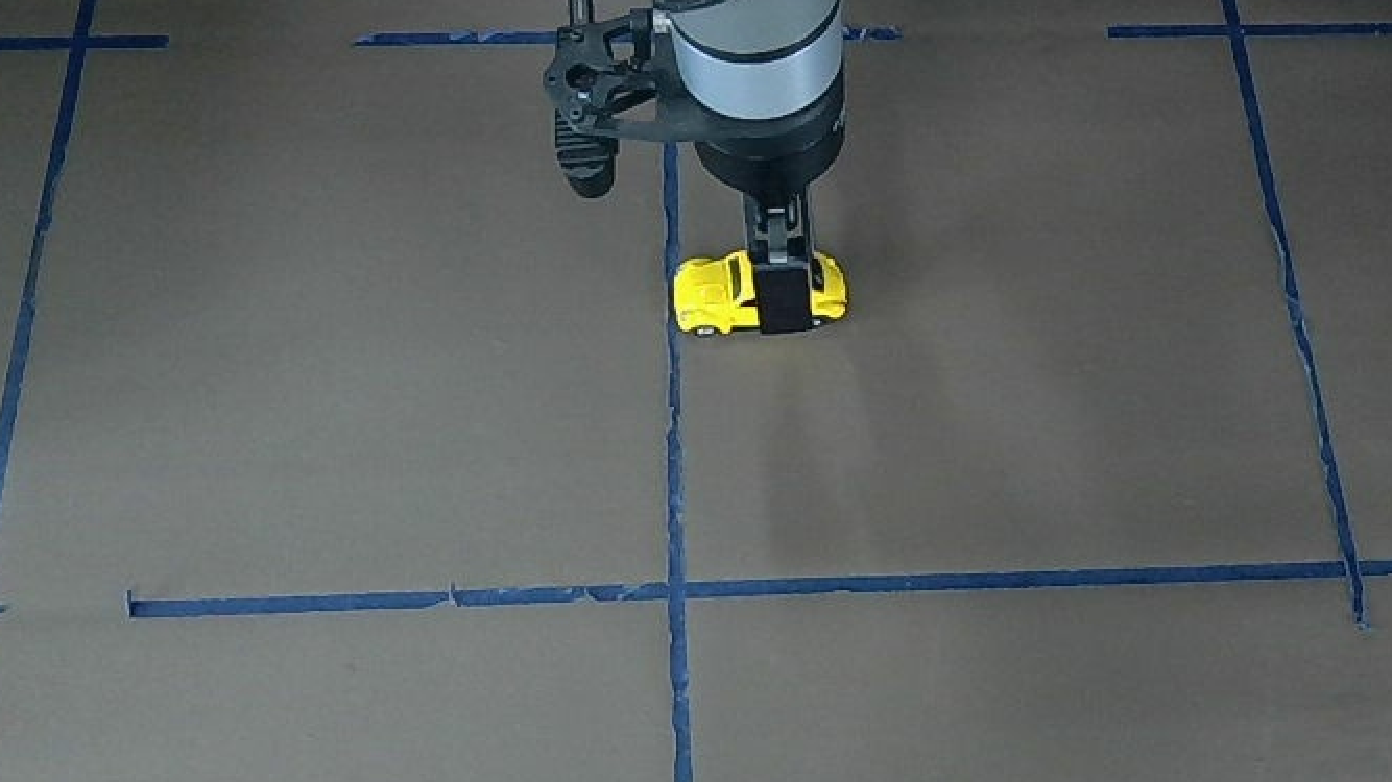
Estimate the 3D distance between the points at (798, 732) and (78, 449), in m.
0.457
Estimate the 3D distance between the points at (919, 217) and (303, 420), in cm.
40.9
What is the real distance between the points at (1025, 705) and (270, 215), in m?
0.561
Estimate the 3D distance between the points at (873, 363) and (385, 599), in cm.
32.4
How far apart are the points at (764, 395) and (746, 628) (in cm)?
14.8
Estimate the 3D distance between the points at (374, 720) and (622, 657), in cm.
14.0
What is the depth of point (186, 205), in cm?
92.2
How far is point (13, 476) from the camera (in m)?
0.846
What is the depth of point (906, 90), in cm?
98.3
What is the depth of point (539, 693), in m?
0.808
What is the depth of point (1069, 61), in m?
1.005
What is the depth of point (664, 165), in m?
0.957
